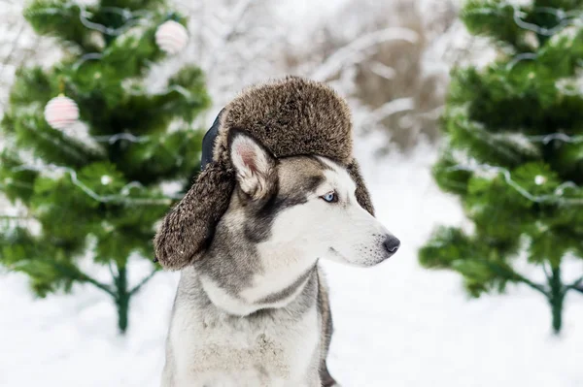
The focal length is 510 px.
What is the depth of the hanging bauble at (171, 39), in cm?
378.5
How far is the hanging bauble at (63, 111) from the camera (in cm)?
354.5
